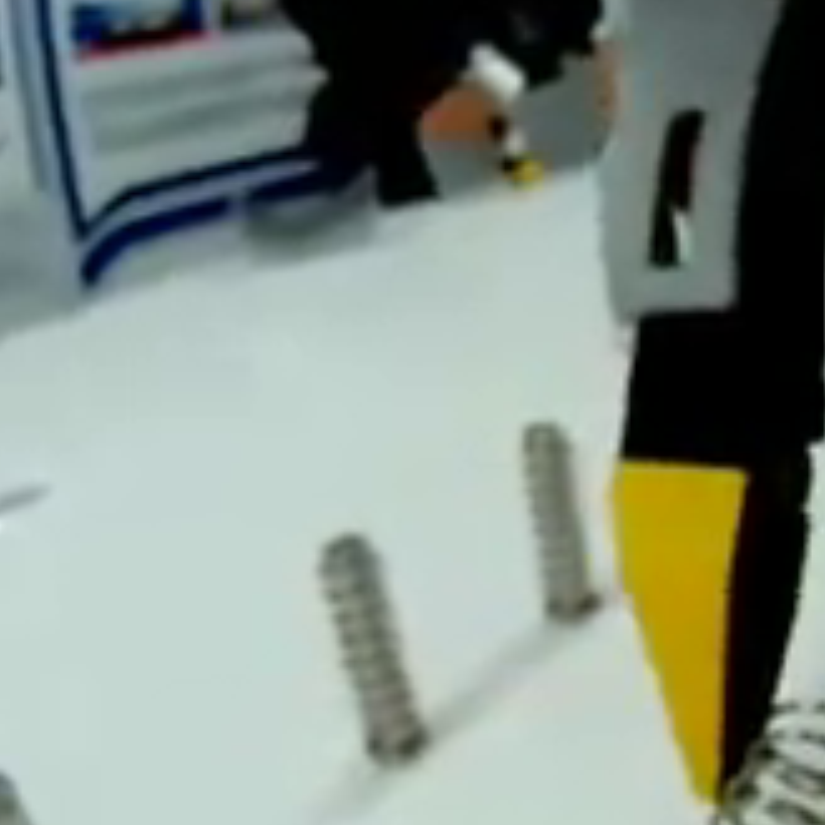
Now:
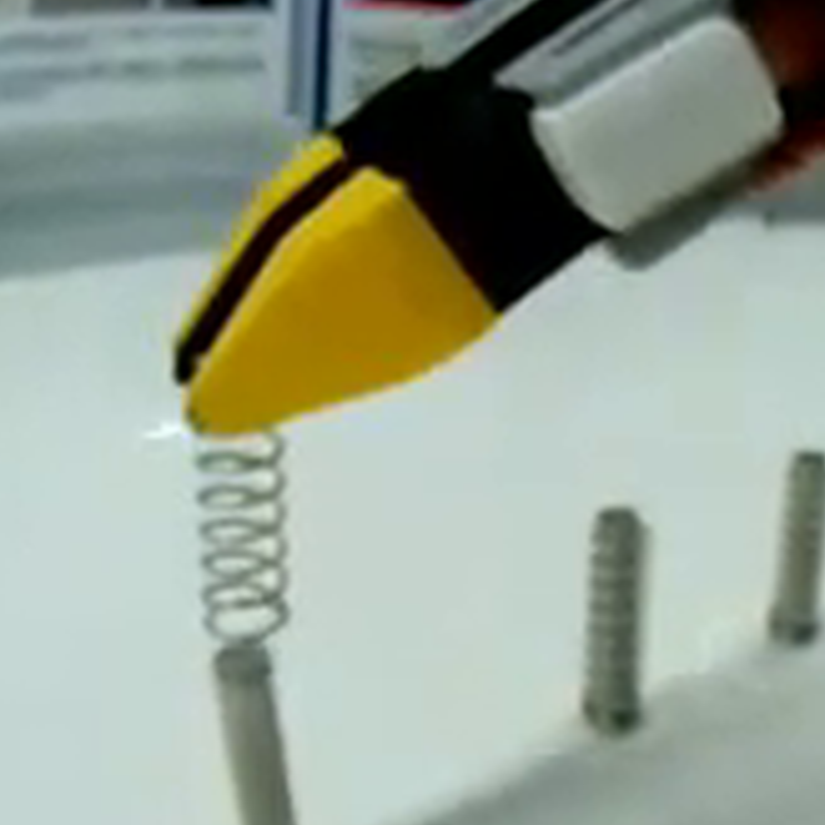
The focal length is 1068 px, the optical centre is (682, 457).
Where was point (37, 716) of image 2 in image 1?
out of view
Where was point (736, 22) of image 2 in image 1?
moved
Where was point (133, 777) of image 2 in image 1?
out of view
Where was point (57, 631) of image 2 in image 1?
out of view
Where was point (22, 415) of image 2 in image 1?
out of view
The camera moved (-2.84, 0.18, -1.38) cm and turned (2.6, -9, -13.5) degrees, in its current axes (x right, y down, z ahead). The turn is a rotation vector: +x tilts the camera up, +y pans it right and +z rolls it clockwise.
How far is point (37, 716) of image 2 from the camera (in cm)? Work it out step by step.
Same point in image 1: out of view, so can't triangulate
Depth ~ 24.3 cm
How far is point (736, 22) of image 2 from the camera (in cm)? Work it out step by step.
Same point in image 1: it moved, so can't triangulate
Depth ~ 13.8 cm
